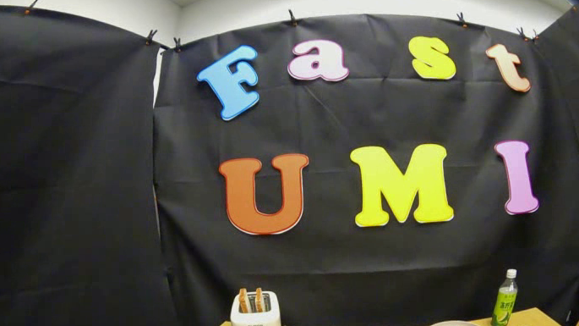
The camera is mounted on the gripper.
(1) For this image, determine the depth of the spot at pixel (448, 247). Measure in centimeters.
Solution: 71.2 centimeters.
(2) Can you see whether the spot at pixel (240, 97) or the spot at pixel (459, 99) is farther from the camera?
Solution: The spot at pixel (240, 97).
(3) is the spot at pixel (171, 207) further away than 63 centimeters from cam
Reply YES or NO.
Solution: YES.
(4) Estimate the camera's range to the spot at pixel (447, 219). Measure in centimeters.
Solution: 74.5 centimeters.
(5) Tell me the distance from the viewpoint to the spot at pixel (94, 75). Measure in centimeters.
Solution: 78.4 centimeters.
